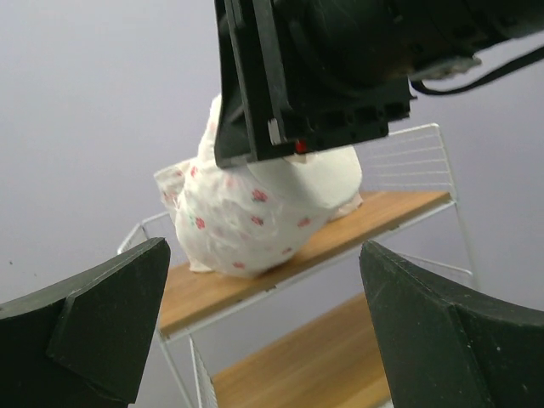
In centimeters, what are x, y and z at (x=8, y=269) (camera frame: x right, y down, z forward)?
(-33.2, 7.6, 41.1)

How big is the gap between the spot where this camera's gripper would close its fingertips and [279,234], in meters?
0.07

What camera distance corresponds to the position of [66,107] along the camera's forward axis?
1.521 feet

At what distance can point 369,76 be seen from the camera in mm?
117

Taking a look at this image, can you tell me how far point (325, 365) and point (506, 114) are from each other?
0.44 metres

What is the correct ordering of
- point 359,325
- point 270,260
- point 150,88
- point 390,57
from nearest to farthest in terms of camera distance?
point 390,57, point 270,260, point 359,325, point 150,88

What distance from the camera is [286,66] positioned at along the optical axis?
0.12 meters

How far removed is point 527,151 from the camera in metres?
0.49

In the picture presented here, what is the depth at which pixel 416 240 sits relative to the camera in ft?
2.30

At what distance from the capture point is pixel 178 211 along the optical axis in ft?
0.88

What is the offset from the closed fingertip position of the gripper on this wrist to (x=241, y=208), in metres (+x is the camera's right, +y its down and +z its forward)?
(-0.014, -0.018, 0.060)

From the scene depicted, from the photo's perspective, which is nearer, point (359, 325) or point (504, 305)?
point (504, 305)

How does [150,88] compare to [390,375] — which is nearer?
[390,375]

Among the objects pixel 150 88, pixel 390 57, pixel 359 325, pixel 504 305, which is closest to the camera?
pixel 504 305

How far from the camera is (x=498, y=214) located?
1.825 feet

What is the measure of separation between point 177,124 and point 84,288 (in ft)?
1.60

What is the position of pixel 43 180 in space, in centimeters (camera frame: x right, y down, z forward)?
(-31.0, -3.7, 44.2)

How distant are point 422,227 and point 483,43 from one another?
0.64 meters

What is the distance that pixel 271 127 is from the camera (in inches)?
5.11

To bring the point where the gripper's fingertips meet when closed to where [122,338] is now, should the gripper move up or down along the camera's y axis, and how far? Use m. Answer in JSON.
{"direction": "down", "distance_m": 0.024}

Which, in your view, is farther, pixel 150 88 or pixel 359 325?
pixel 150 88

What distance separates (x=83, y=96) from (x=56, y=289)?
18.73 inches

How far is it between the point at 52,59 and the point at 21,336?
523mm

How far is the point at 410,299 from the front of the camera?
0.09 m

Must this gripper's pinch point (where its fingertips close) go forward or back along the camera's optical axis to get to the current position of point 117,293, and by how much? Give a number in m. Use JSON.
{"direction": "back", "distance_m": 0.046}

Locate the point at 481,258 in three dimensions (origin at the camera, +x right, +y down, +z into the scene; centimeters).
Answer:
(38.2, 9.3, 60.7)

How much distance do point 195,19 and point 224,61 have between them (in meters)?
0.47
